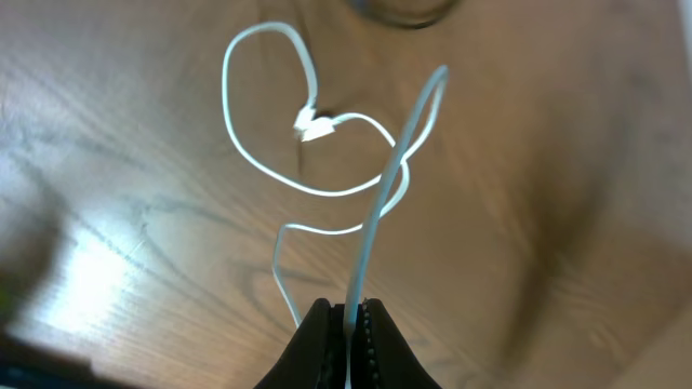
Prompt: Is the point at x=150, y=308 more in the foreground than the point at x=626, y=142? Reply YES or NO.
Response: YES.

Prompt: How far away does the point at x=553, y=190 sit from the point where this was shot?
Response: About 463 millimeters.

Prompt: Tell me how far into the scene the point at x=635, y=357 sits, measured from the camera.
Response: I'd say 791 millimeters.

Prompt: how much farther is the point at x=507, y=56 compared to the point at x=238, y=30
Response: The point at x=507, y=56 sits 95 millimeters further back.

Prompt: Has the point at x=585, y=68 got more than 900 millimeters of space between it and the camera? Reply YES or NO.
Response: NO.

Prompt: Taking depth into account, what's the distance between the point at x=553, y=190 and the point at x=585, y=68?
Response: Around 153 millimeters.

